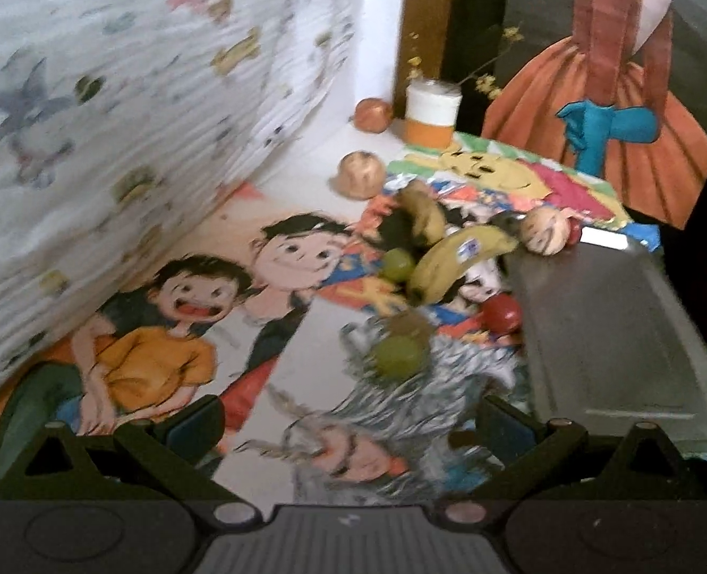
Question: how about the spot at (237, 146), is it farther than 0.2m from the camera
Write 1 for yes and 0 for no.
Answer: 1

Question: Need to know if the spot at (184, 512) is further from the camera than the spot at (445, 490). Write 1 for yes and 0 for no.
Answer: 0

Question: What distance is the spot at (334, 30) from the camera at? Tell me briefly.
Answer: 0.399m or so.

Question: Tell me the distance from the viewpoint to the spot at (285, 62). Tell me briefly.
Answer: It's about 0.355m away.

Question: How far does the spot at (456, 374) lie from the point of view of this shot? Tell me briefly.
Answer: Somewhere near 0.234m.

